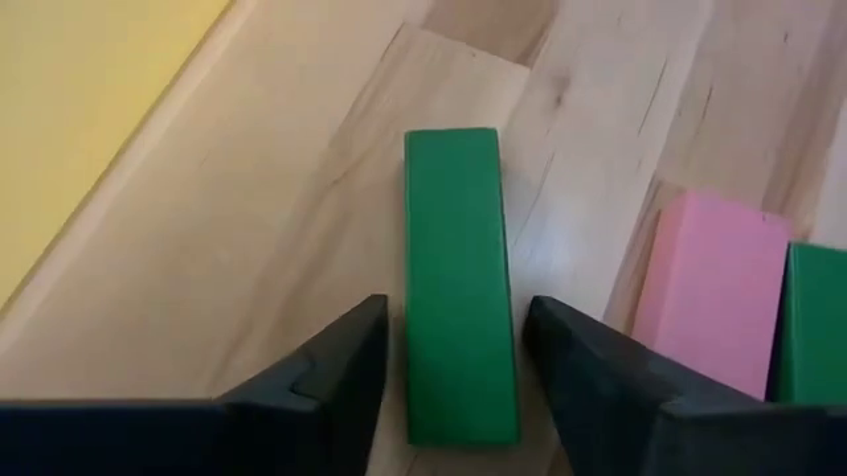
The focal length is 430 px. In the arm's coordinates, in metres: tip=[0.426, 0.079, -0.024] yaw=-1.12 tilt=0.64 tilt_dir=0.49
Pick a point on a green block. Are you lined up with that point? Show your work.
Green block: at (463, 392)
Going straight down, the gripper lands at: (466, 316)
Error right in the picture ≈ -0.002 m
Error up in the picture ≈ -0.017 m
Picture right, in the arm's axes = (cos(yaw), sin(yaw)) = (cos(-1.12), sin(-1.12)) = (0.436, -0.900)
Picture up, in the arm's axes = (-sin(yaw), cos(yaw)) = (0.900, 0.436)
Move = error right * picture right + error up * picture up = -0.002 * (0.436, -0.900) + (-0.017) * (0.900, 0.436) = (-0.016, -0.006) m
Goal = tip + move = (0.426, 0.079) + (-0.016, -0.006) = (0.410, 0.073) m
Length of the move = sqrt((-0.016)^2 + (-0.006)^2) = 0.017 m
Lined up (within 0.02 m)? 0.017 < 0.02, so yes
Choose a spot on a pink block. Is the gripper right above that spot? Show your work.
Pink block: at (712, 283)
Going straight down, the gripper lands at: (466, 316)
Error right in the picture ≈ 0.048 m
Error up in the picture ≈ 0.003 m
Picture right, in the arm's axes = (cos(yaw), sin(yaw)) = (cos(-1.12), sin(-1.12)) = (0.436, -0.900)
Picture up, in the arm's axes = (-sin(yaw), cos(yaw)) = (0.900, 0.436)
Move = error right * picture right + error up * picture up = 0.048 * (0.436, -0.900) + 0.003 * (0.900, 0.436) = (0.024, -0.042) m
Goal = tip + move = (0.426, 0.079) + (0.024, -0.042) = (0.450, 0.037) m
Length of the move = sqrt(0.024^2 + (-0.042)^2) = 0.048 m
Lined up (within 0.02 m)? 0.048 >= 0.02, so no
